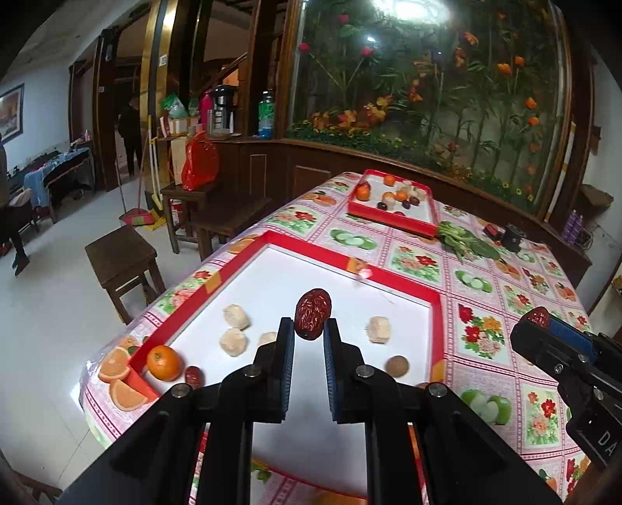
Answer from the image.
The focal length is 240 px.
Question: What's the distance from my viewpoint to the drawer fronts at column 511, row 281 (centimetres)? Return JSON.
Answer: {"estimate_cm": null}

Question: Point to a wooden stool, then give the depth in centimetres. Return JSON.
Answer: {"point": [120, 256], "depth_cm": 61.3}

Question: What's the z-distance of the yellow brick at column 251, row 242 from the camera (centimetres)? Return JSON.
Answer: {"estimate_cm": null}

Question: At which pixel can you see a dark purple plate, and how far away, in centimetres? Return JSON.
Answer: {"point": null, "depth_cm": null}

